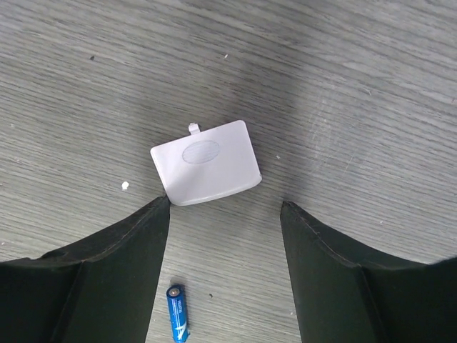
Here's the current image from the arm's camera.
How much left-right adjustment before the fingers are lined up with the blue battery? No need to be exact.
=> 3 cm to the left to line up with the blue battery.
